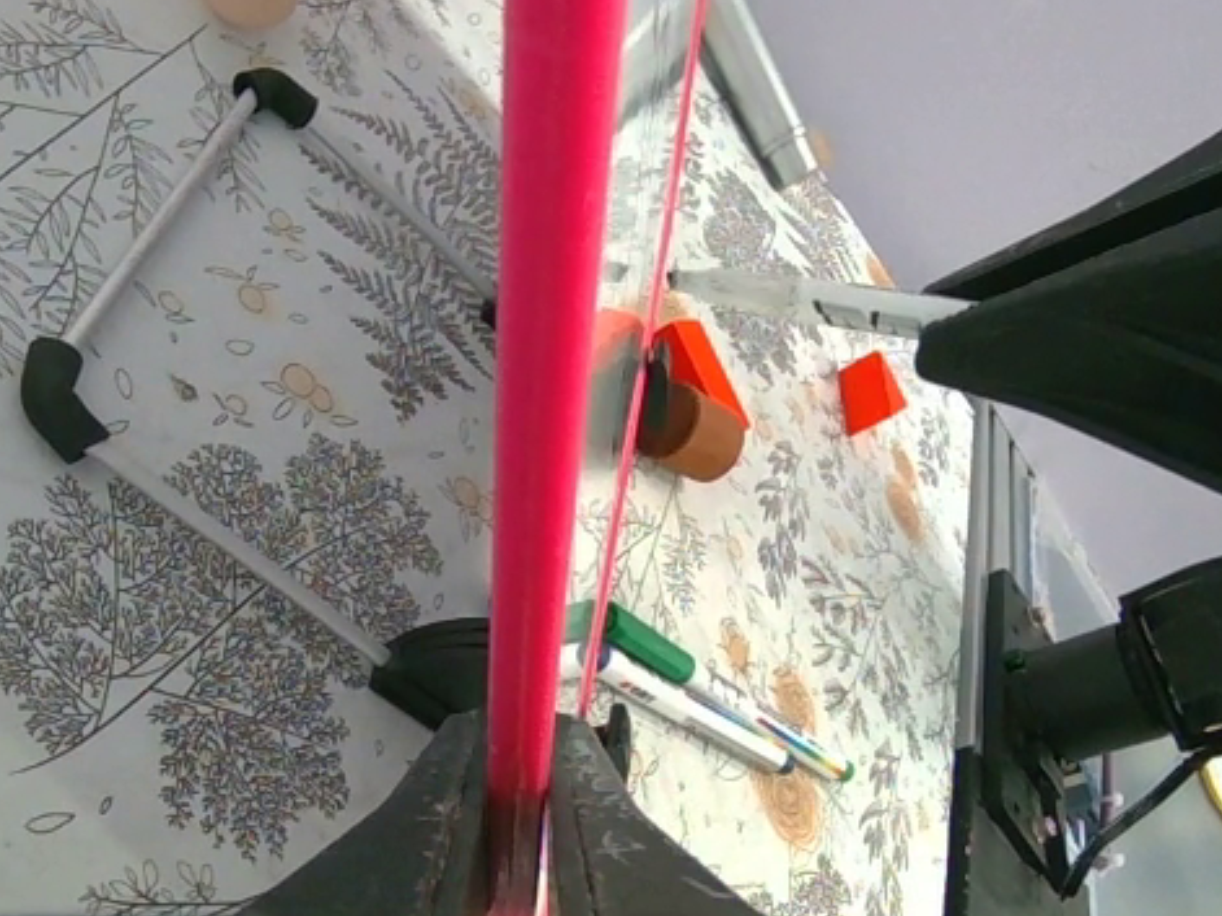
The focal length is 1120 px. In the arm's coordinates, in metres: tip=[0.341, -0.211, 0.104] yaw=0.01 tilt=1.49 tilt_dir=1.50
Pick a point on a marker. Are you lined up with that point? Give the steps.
Marker: pixel (626, 675)
Where the gripper would land if it went straight down: (156, 904)
Error right in the image ≈ 0.131 m
Error up in the image ≈ 0.099 m
Image right, in the arm's axes = (cos(yaw), sin(yaw)) = (cos(0.01), sin(0.01)) = (1.000, 0.010)
Image up, in the arm's axes = (-sin(yaw), cos(yaw)) = (-0.010, 1.000)
Move = error right · image right + error up · image up = 0.131 · (1.000, 0.010) + 0.099 · (-0.010, 1.000) = (0.130, 0.100) m
Goal = tip + move = (0.341, -0.211) + (0.130, 0.100) = (0.471, -0.111) m
Length of the move = √(0.130² + 0.100²) = 0.164 m
Lined up (within 0.02 m)? 0.164 ≥ 0.02, so no
